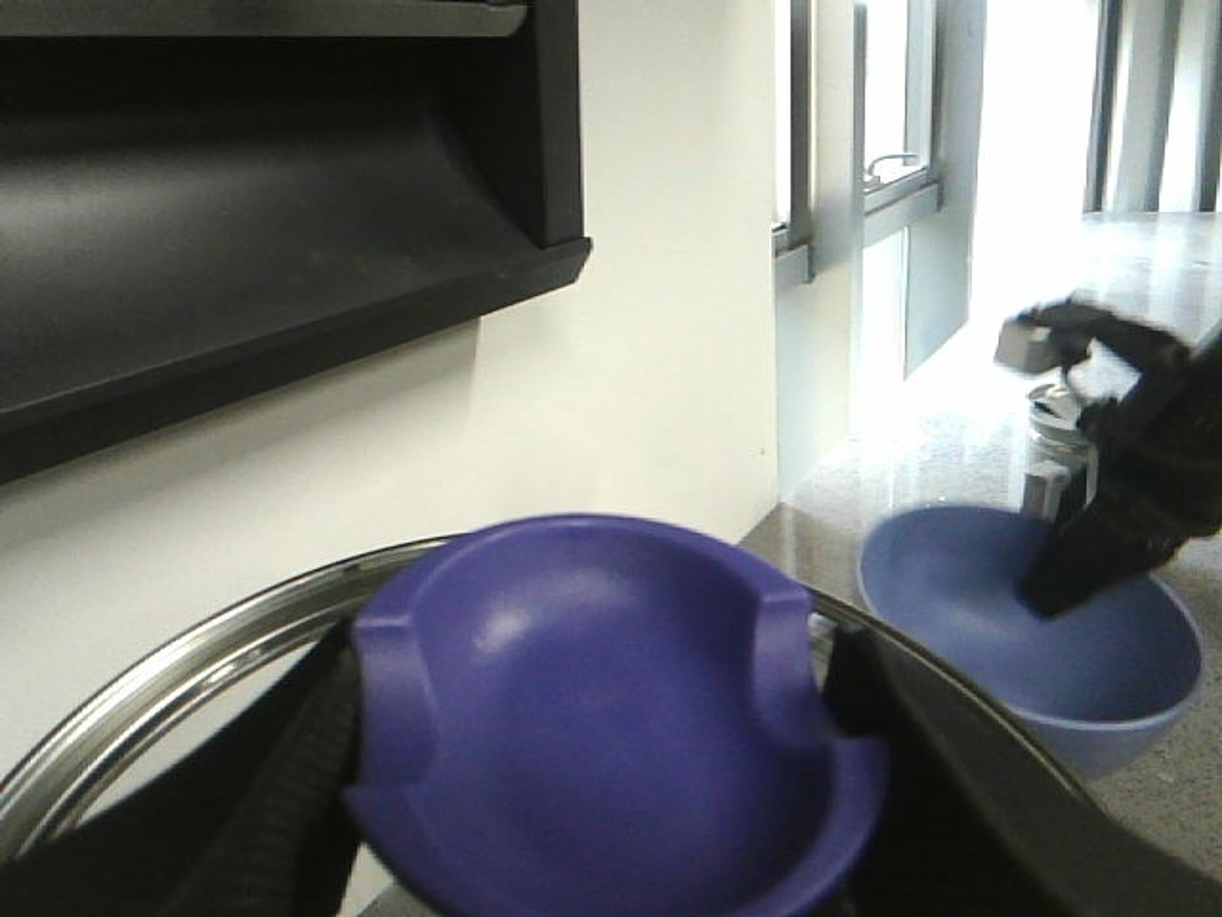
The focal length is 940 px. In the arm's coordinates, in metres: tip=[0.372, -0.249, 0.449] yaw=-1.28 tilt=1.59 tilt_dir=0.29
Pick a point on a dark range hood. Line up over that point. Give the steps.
Dark range hood: at (270, 191)
Going straight down, the gripper lands at: (608, 688)
Offset right in the image ≈ -0.121 m
Offset up in the image ≈ 0.270 m
Image right, in the arm's axes = (cos(yaw), sin(yaw)) = (cos(-1.28), sin(-1.28)) = (0.287, -0.958)
Image up, in the arm's axes = (-sin(yaw), cos(yaw)) = (0.958, 0.287)
Move = offset right · image right + offset up · image up = -0.121 · (0.287, -0.958) + 0.270 · (0.958, 0.287) = (0.224, 0.193) m
Target = tip + move = (0.372, -0.249) + (0.224, 0.193) = (0.596, -0.056) m
Length of the move = √(0.224² + 0.193²) = 0.296 m
Lined up already (within 0.02 m)? 0.296 ≥ 0.02, so no
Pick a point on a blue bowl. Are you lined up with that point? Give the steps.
Blue bowl: at (1100, 677)
Going straight down, the gripper lands at: (608, 688)
Offset right in the image ≈ 0.202 m
Offset up in the image ≈ 0.263 m
Image right, in the arm's axes = (cos(yaw), sin(yaw)) = (cos(-1.28), sin(-1.28)) = (0.287, -0.958)
Image up, in the arm's axes = (-sin(yaw), cos(yaw)) = (0.958, 0.287)
Move = offset right · image right + offset up · image up = 0.202 · (0.287, -0.958) + 0.263 · (0.958, 0.287) = (0.310, -0.118) m
Target = tip + move = (0.372, -0.249) + (0.310, -0.118) = (0.682, -0.367) m
Length of the move = √(0.310² + (-0.118)²) = 0.332 m
Lined up (within 0.02 m)? 0.332 ≥ 0.02, so no
